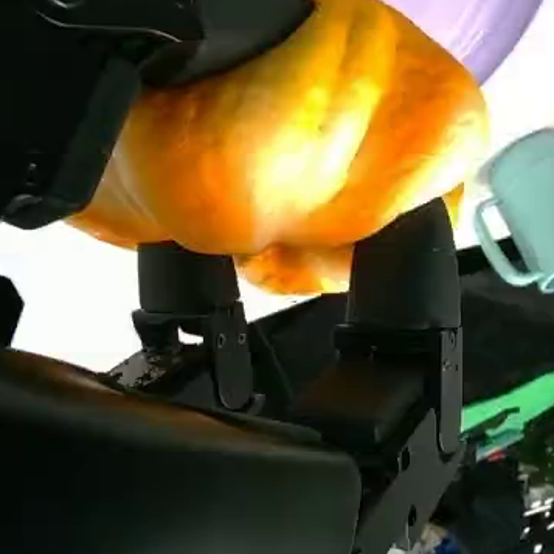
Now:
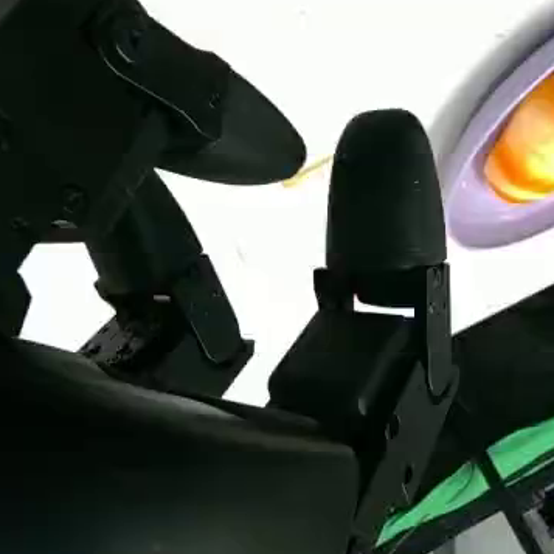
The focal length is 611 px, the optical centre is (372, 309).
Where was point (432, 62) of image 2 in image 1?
out of view
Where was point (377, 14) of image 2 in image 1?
out of view
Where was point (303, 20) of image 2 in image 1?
out of view
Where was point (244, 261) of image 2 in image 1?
out of view
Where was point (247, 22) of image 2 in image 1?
out of view
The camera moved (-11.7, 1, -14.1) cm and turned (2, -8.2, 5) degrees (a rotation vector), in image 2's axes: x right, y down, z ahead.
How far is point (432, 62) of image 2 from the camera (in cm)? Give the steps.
Match in image 1: out of view, so can't triangulate
Depth by eye: about 28.0 cm
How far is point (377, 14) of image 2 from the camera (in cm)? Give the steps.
Match in image 1: out of view, so can't triangulate
Depth by eye: about 24.3 cm
